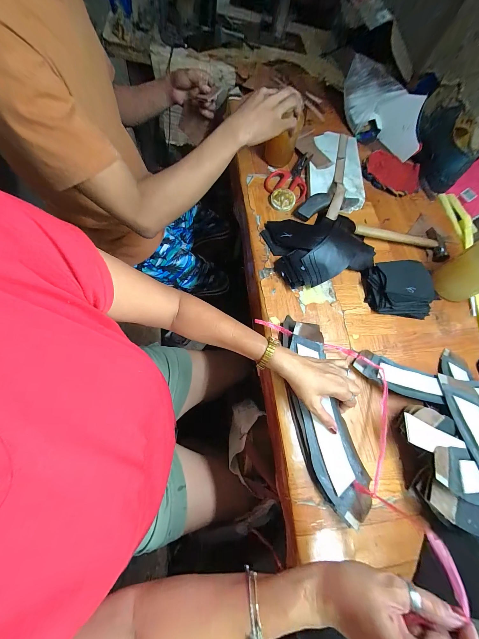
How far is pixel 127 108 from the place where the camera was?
69.0 cm

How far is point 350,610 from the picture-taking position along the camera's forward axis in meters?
0.21

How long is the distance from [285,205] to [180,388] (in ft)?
1.71

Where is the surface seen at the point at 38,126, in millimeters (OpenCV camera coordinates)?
(-291, -279, 329)

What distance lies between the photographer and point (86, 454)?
0.627 feet

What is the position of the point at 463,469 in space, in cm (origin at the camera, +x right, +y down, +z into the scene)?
(33.3, 22.3, 33.9)

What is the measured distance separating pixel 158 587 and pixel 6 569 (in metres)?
0.22

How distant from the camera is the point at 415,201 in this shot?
0.65 meters

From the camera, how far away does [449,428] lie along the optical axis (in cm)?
36.6

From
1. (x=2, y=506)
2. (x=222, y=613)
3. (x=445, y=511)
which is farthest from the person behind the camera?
(x=445, y=511)

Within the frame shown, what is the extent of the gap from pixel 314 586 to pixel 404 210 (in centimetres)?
79.4

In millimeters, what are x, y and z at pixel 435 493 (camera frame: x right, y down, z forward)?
(284, 252, 330)

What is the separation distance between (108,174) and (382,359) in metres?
0.59

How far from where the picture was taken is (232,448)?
1.825ft

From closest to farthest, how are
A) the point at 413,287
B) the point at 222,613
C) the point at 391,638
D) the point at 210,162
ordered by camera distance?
the point at 391,638
the point at 222,613
the point at 210,162
the point at 413,287

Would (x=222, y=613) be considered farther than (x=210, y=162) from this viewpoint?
No

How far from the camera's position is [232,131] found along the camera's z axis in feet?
1.37

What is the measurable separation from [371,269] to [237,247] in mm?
514

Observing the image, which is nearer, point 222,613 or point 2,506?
point 2,506

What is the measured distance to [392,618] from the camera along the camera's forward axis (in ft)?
0.66

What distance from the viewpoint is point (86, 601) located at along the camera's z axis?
0.17 m

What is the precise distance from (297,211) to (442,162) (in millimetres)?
498

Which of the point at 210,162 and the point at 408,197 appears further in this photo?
the point at 408,197
